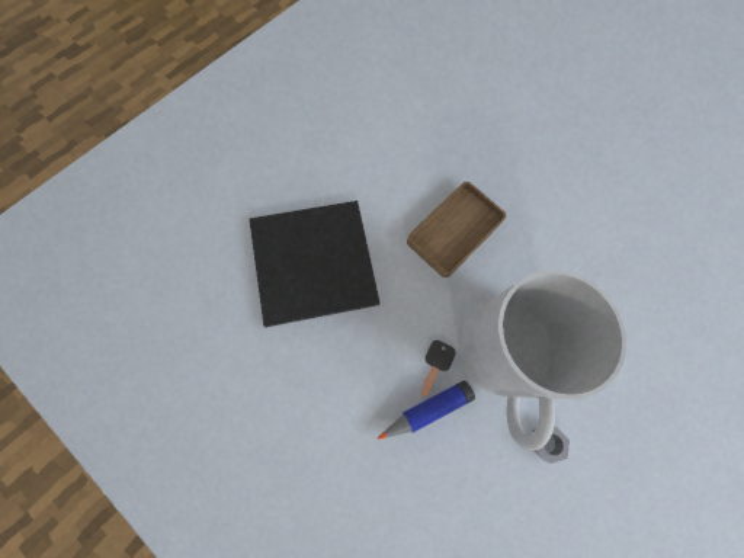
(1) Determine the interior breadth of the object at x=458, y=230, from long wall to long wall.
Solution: 5 centimetres.
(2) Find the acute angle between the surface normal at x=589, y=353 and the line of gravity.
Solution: 90°.
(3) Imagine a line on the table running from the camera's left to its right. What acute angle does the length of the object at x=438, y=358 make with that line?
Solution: 64°.
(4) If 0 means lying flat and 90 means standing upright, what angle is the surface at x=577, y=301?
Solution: 90°.
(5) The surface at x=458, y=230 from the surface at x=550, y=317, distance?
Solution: 12 centimetres.
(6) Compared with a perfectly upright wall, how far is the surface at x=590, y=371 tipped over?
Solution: 0°.
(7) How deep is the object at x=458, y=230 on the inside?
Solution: 1 centimetre.
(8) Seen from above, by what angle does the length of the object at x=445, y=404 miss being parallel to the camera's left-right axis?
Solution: 26°.
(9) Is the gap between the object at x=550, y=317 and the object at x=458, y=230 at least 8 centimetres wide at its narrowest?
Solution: No.
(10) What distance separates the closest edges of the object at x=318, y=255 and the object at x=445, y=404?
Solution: 9 centimetres.
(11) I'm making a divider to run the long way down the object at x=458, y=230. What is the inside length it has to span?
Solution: 8 centimetres.
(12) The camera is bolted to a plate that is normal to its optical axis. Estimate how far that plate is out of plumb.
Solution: 74°.
